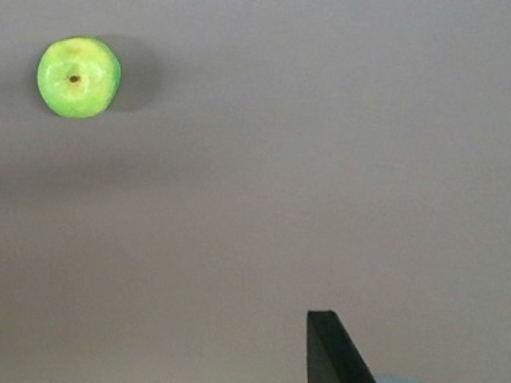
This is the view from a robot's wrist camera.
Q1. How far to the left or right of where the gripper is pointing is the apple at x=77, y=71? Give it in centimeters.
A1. left: 8.0

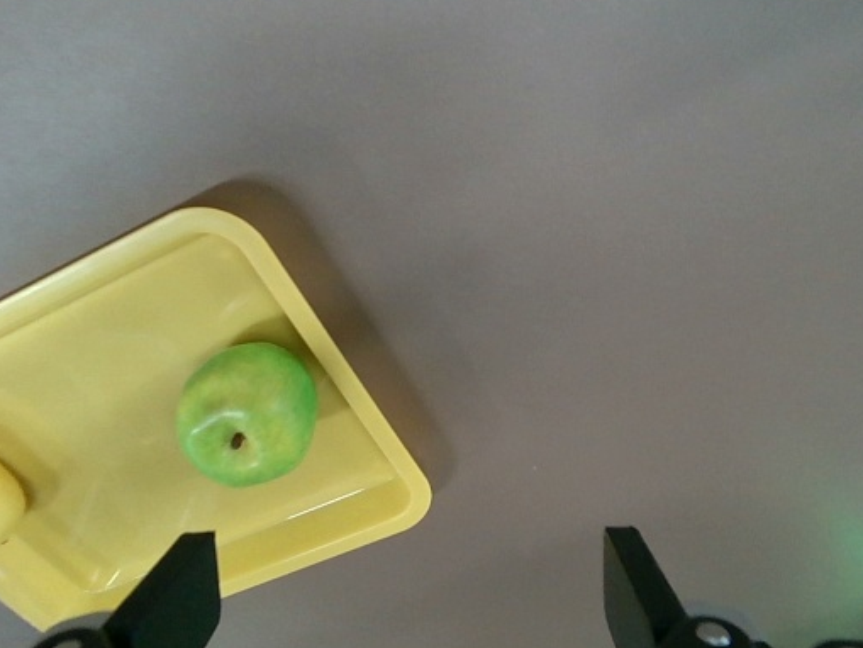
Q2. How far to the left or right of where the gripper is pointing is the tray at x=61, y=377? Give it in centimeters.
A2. left: 23.9

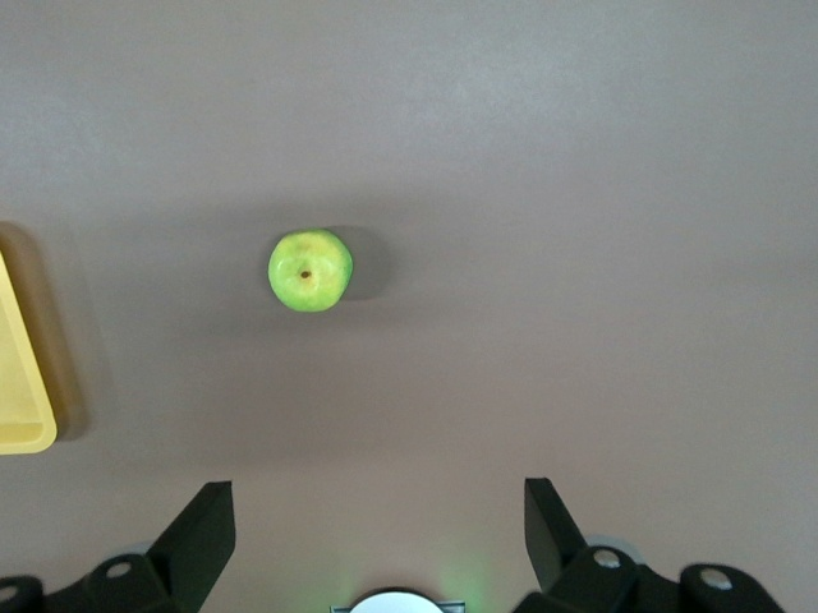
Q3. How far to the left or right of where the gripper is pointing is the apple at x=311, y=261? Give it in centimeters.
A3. left: 7.9

